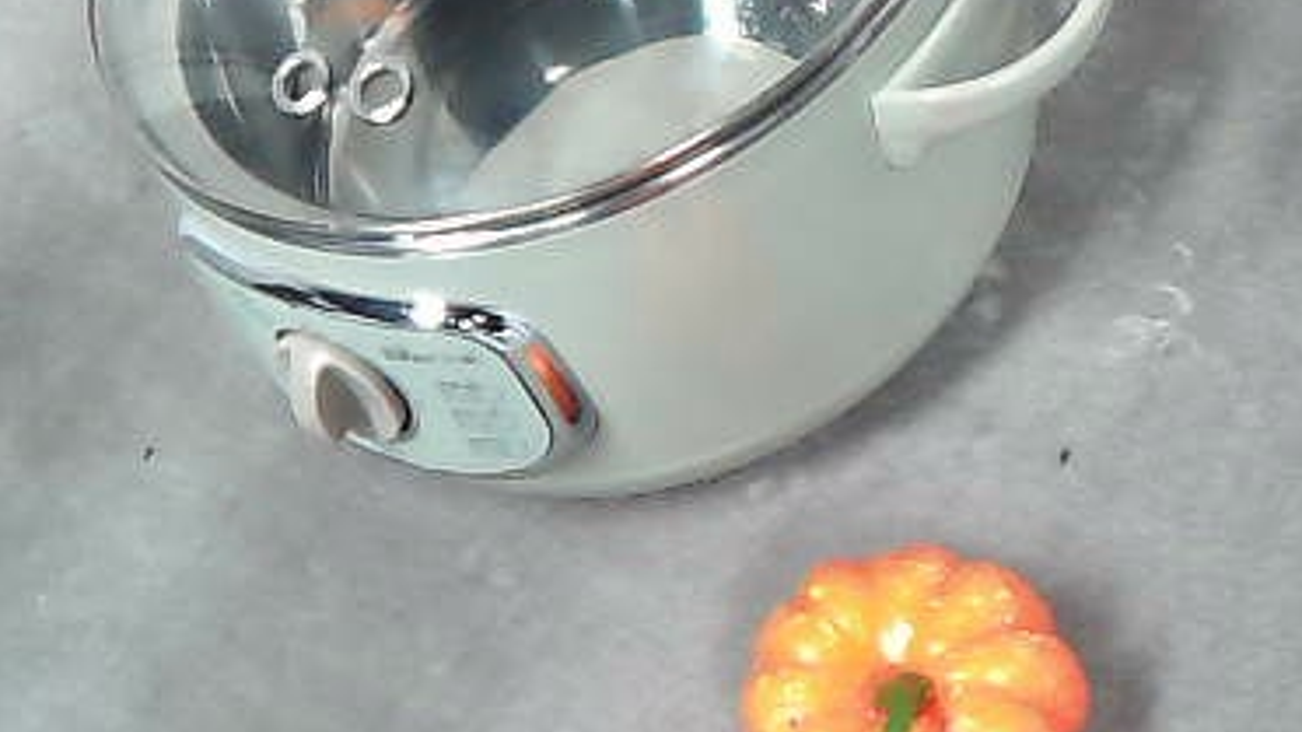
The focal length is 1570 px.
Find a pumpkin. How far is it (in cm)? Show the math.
Position in the image: (915, 705)
Edge pixels: (743, 712), (1086, 712)
Apparent size = 1086 - 743 = 343 px
Physical size ~ 8.0 cm
Distance = focal length * physical size / apparent size = 1570 * 8.0 / 343 = 36.6 cm
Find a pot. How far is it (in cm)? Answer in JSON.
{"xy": [582, 78], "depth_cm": 53.2}
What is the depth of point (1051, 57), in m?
0.349
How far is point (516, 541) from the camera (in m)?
0.480
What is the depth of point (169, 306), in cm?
56.6
